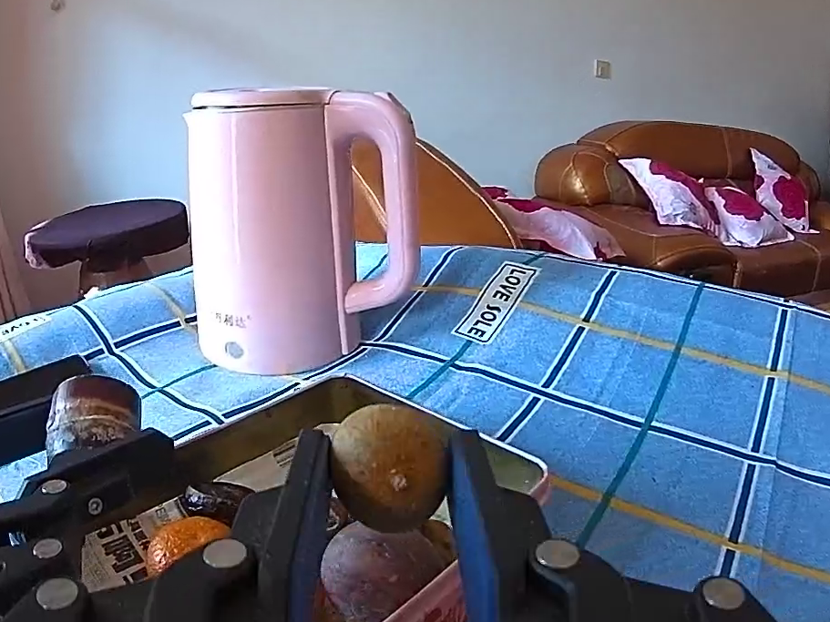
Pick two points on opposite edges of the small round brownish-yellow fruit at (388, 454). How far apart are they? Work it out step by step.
Physical size ≈ 2.7 cm
Edges: (387, 404), (391, 531)
Apparent size = sqrt((391 - 387)^2 + (531 - 404)^2) = 127 px
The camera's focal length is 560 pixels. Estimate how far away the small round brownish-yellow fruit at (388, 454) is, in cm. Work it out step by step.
Depth = focal length * physical size / apparent size = 560 * 2.7 / 127 = 11.9 cm
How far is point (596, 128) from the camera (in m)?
2.613
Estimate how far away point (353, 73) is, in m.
2.242
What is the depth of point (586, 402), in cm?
36.2
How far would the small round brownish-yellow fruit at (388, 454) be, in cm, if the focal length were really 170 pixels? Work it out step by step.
Depth = focal length * physical size / apparent size = 170 * 2.7 / 127 = 3.6 cm
